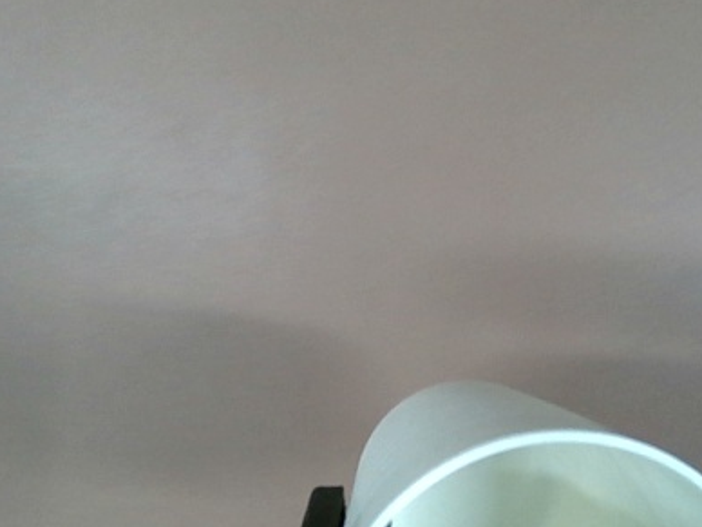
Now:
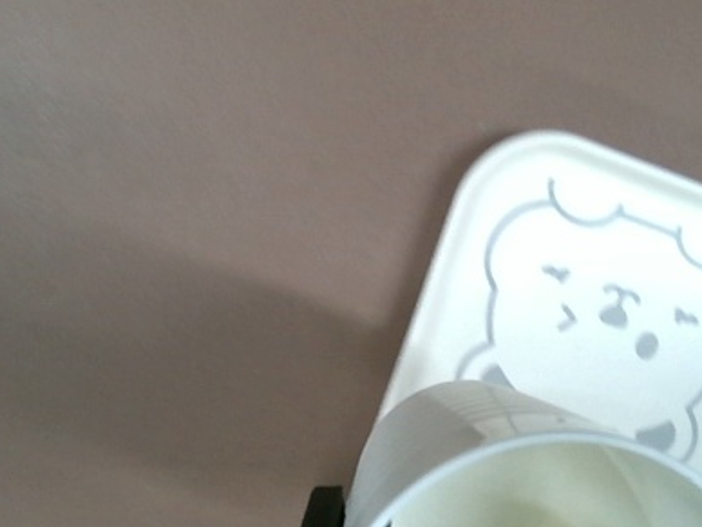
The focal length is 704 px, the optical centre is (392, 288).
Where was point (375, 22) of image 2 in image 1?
out of view
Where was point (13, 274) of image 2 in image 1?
[643, 388]
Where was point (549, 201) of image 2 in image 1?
out of view
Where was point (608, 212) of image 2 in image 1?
out of view
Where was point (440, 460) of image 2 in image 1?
moved
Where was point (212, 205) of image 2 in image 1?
out of view
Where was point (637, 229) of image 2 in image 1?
out of view
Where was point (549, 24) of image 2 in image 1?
out of view
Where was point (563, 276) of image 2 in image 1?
out of view
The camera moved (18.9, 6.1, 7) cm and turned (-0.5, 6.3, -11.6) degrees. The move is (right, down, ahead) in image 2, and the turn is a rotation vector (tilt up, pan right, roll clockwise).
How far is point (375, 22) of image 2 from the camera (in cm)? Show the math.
In image 1: out of view, so can't triangulate
Estimated depth ≈ 23.5 cm
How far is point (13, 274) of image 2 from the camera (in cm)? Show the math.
In image 1: (643, 388)
Lens distortion: small
Corrected for the turn = (643, 388) rotated by (0.5, -6.3, 11.6) degrees = (535, 418)
Parallax in x = 535 − 13 = 522 px
Pixels from centre = 535 − 392 = 143 px
Depth = (focal length × move right − pixels from centre × move ahead) ÷ parallax = (704 × 18.9 − 143 × 7) ÷ 522 = (13305.6 − 1001) ÷ 522 = 12304.6 ÷ 522 = 23.6 cm
